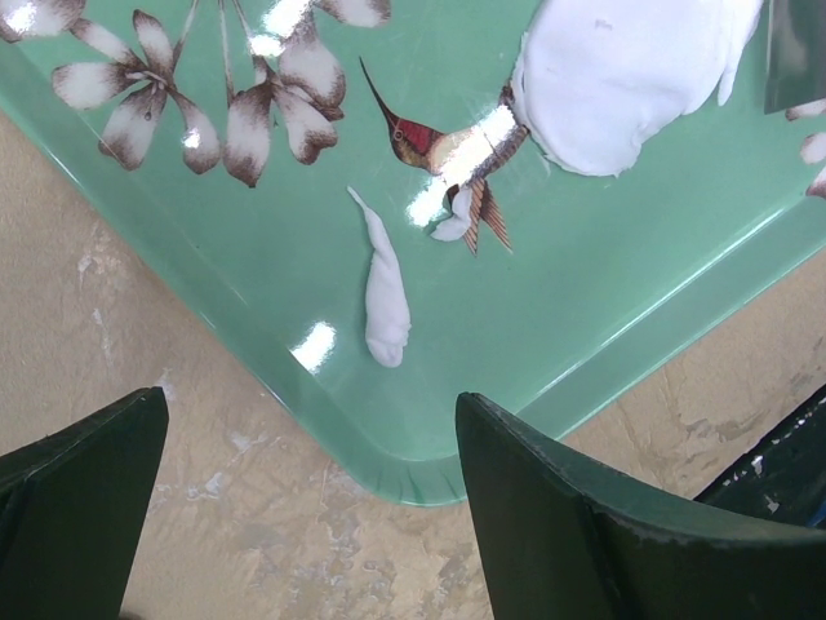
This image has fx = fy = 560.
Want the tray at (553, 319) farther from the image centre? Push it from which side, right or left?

Left.

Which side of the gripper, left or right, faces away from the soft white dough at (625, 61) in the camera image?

Left.

